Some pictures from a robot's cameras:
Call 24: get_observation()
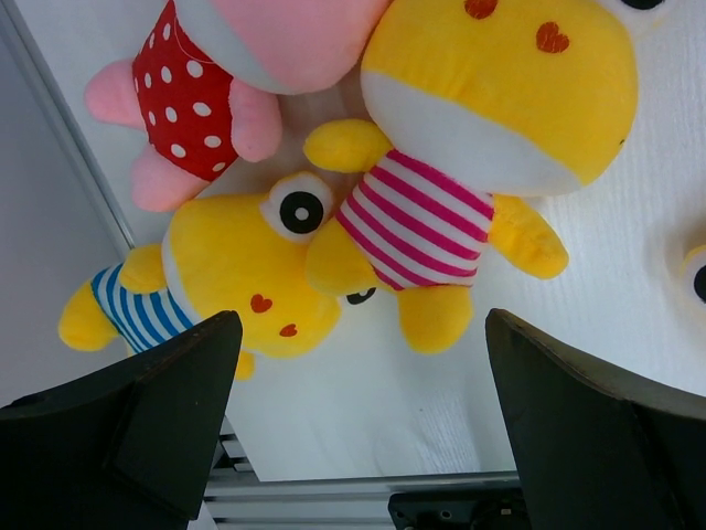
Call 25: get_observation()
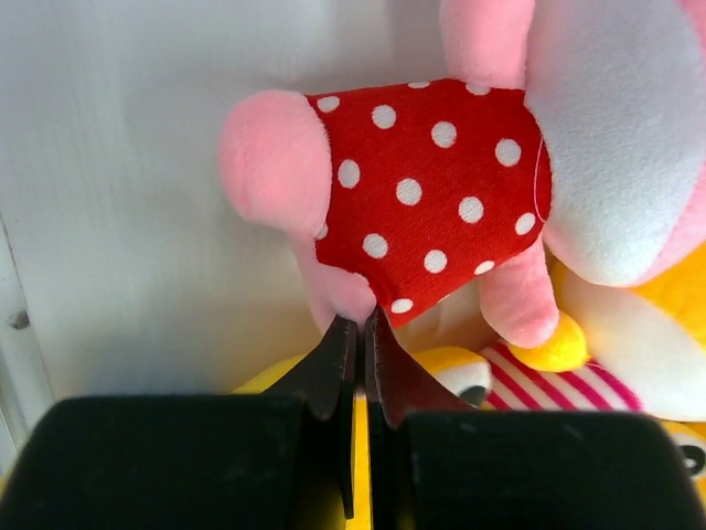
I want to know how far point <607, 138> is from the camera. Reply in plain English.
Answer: The z-distance from the camera to point <607, 138> is 4.9in.
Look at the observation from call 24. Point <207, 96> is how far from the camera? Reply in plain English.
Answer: Seen from the camera, point <207, 96> lies at a depth of 8.5in.
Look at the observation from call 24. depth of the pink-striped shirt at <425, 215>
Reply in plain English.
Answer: The z-distance from the camera to the pink-striped shirt at <425, 215> is 8.0in.
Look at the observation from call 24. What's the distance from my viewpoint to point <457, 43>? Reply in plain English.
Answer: The distance from the camera to point <457, 43> is 6.3in.
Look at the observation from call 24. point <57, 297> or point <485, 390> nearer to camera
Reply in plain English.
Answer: Depth-wise, of point <57, 297> and point <485, 390>, the nearer is point <485, 390>.
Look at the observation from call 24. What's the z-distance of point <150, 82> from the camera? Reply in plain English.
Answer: Point <150, 82> has a depth from the camera of 9.1in.
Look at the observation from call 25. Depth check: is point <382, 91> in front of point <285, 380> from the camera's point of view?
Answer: No
